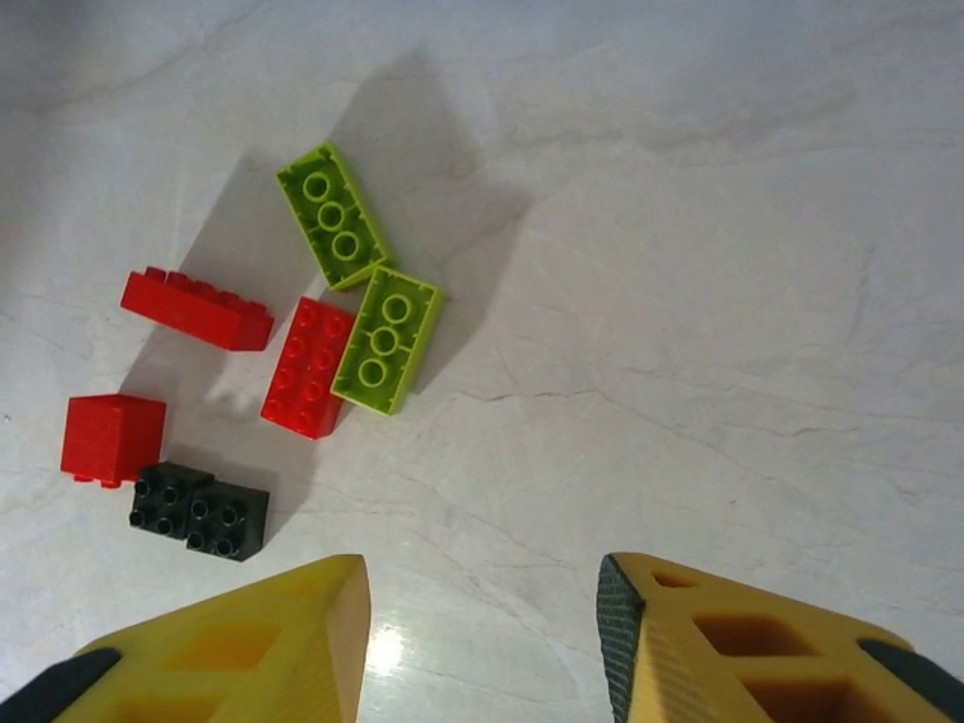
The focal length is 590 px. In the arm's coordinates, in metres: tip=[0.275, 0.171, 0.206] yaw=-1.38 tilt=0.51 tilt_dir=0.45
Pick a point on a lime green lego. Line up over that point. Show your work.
Lime green lego: pixel (333, 211)
Spot straight below the gripper: (540, 448)
Offset right in the picture ≈ -0.097 m
Offset up in the picture ≈ 0.115 m
Picture right, in the arm's axes = (cos(yaw), sin(yaw)) = (cos(-1.38), sin(-1.38)) = (0.190, -0.982)
Picture up, in the arm's axes = (-sin(yaw), cos(yaw)) = (0.982, 0.190)
Move = offset right × picture right + offset up × picture up = -0.097 × (0.190, -0.982) + 0.115 × (0.982, 0.190) = (0.095, 0.117) m
New position = tip + move = (0.275, 0.171) + (0.095, 0.117) = (0.370, 0.288) m
Length of the move = √(0.095² + 0.117²) = 0.151 m
Already lined up (within 0.02 m)? 0.151 ≥ 0.02, so no
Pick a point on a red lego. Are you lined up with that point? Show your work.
Red lego: pixel (208, 315)
Spot straight below the gripper: (540, 448)
Offset right in the picture ≈ -0.153 m
Offset up in the picture ≈ 0.065 m
Picture right, in the arm's axes = (cos(yaw), sin(yaw)) = (cos(-1.38), sin(-1.38)) = (0.190, -0.982)
Picture up, in the arm's axes = (-sin(yaw), cos(yaw)) = (0.982, 0.190)
Move = offset right × picture right + offset up × picture up = -0.153 × (0.190, -0.982) + 0.065 × (0.982, 0.190) = (0.035, 0.163) m
New position = tip + move = (0.275, 0.171) + (0.035, 0.163) = (0.310, 0.334) m
Length of the move = √(0.035² + 0.163²) = 0.167 m
Lined up (within 0.02 m)? 0.167 ≥ 0.02, so no
